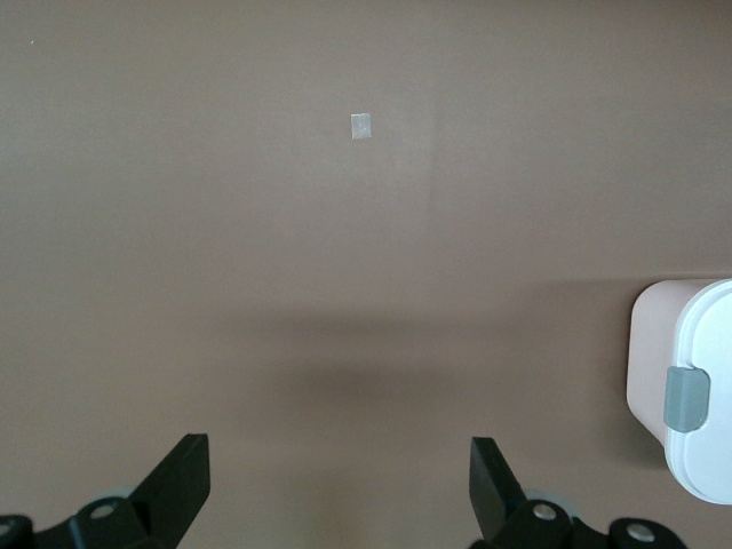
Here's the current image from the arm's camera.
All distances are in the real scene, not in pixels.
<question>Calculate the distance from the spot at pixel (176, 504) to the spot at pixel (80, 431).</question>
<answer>60.1cm</answer>
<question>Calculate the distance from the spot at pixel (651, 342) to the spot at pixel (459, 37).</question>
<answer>40.9cm</answer>
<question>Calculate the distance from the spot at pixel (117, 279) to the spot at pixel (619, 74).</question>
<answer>65.7cm</answer>
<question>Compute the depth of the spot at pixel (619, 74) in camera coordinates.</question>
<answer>50.6cm</answer>
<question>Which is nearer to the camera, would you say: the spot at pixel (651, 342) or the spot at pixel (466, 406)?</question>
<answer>The spot at pixel (651, 342)</answer>
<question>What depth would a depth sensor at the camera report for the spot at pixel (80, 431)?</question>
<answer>60.1cm</answer>
